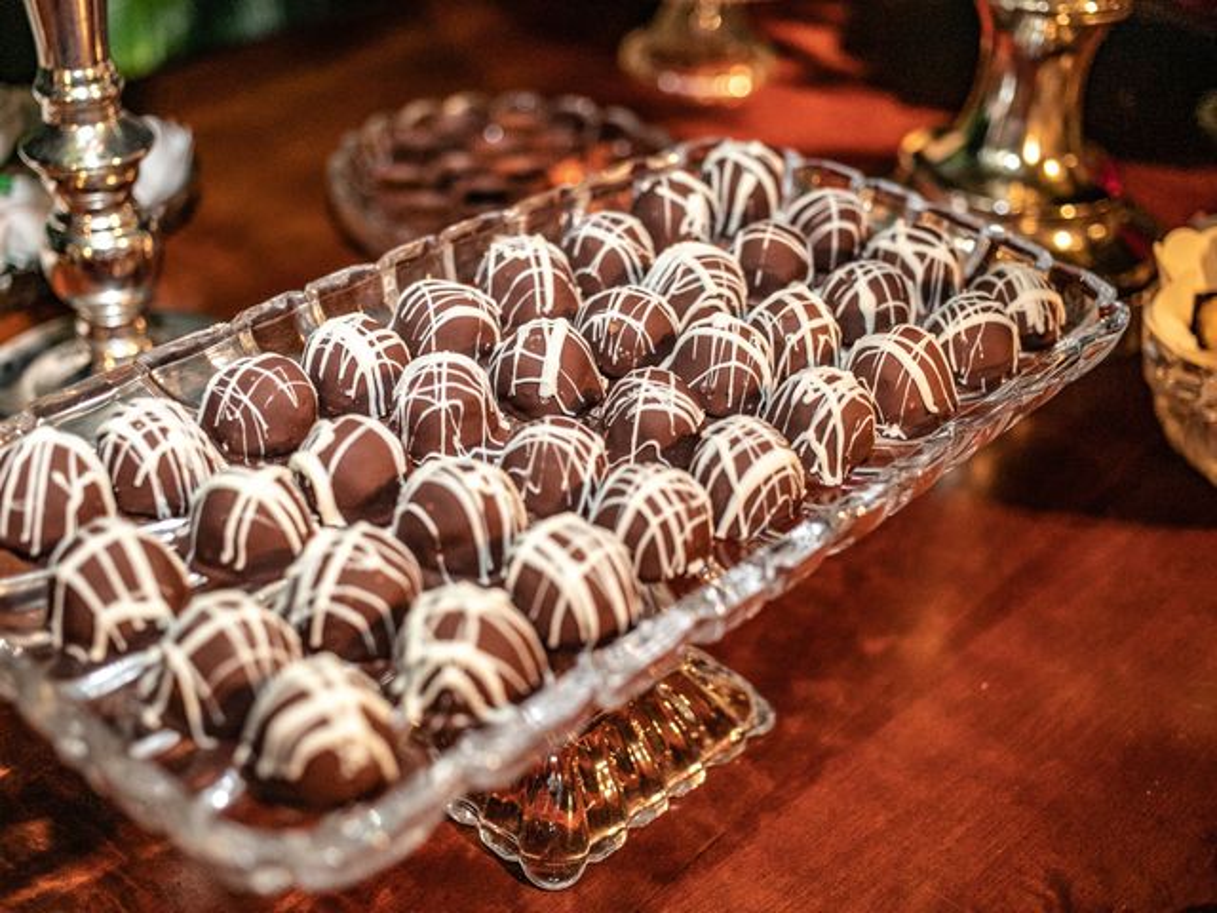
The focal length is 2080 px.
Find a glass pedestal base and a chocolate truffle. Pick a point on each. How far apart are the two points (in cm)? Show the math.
Glass pedestal base: pixel (617, 771), depth: about 49.0 cm
Chocolate truffle: pixel (318, 737), depth: about 38.9 cm
Gap in the image plane: about 6.0 cm
Depth gap = 49.0 - 38.9 = 10.1 cm
Distance = sqrt(gap in the image plane^2 + depth gap^2) = sqrt(6.0^2 + 10.1^2) = 11.7 cm
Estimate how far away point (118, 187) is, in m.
0.552
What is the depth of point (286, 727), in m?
0.392
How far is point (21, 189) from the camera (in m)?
0.655
